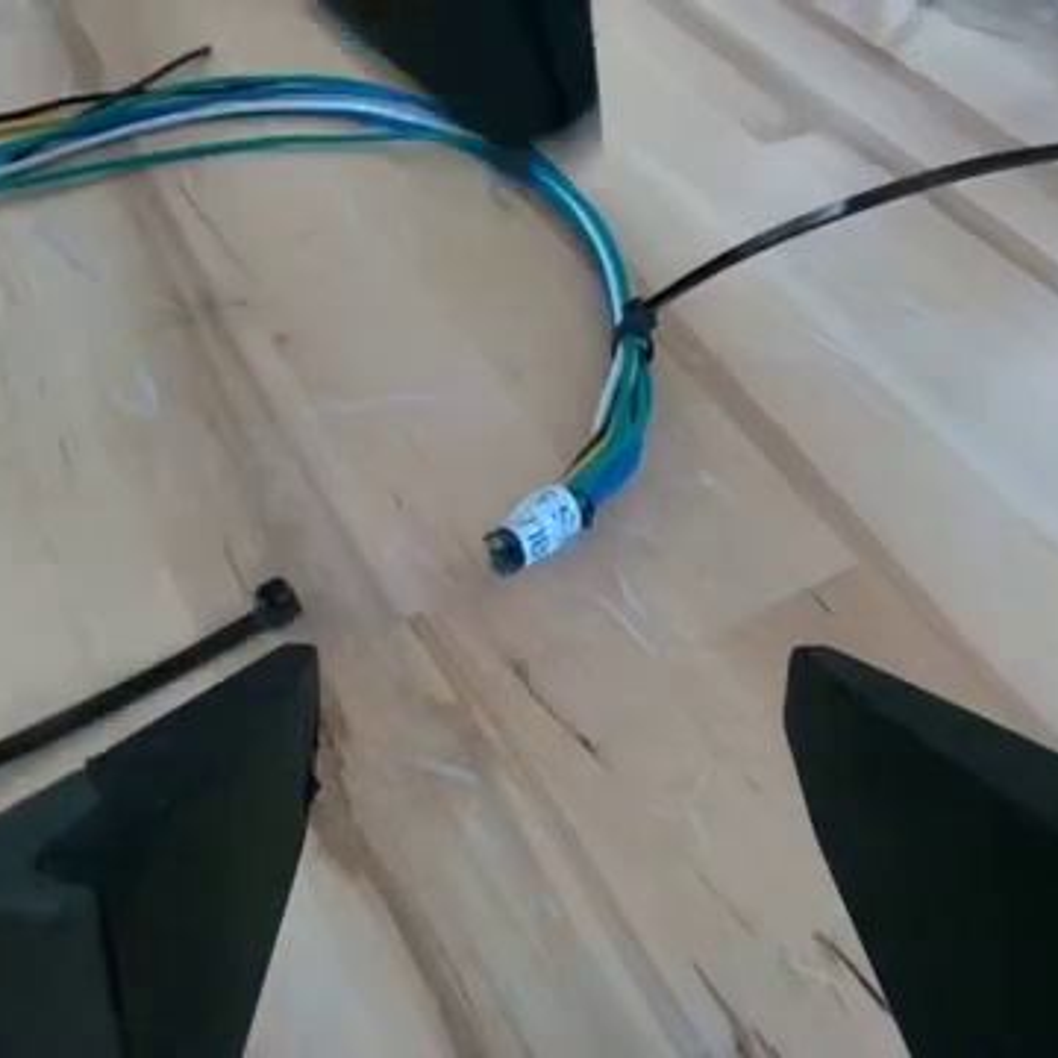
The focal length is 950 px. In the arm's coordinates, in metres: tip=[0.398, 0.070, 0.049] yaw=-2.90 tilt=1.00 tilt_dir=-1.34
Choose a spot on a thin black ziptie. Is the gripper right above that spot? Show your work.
Thin black ziptie: pixel (921, 186)
Where the gripper would land: (534, 858)
Offset right in the picture ≈ 0.129 m
Offset up in the picture ≈ 0.212 m
Picture right, in the arm's axes = (cos(yaw), sin(yaw)) = (cos(-2.90), sin(-2.90)) = (-0.971, -0.239)
Picture up, in the arm's axes = (-sin(yaw), cos(yaw)) = (0.239, -0.971)
Move = offset right × picture right + offset up × picture up = 0.129 × (-0.971, -0.239) + 0.212 × (0.239, -0.971) = (-0.075, -0.237) m
Goal = tip + move = (0.398, 0.070) + (-0.075, -0.237) = (0.323, -0.167) m
Length of the move = √((-0.075)² + (-0.237)²) = 0.249 m
Lined up (within 0.02 m)? 0.249 ≥ 0.02, so no
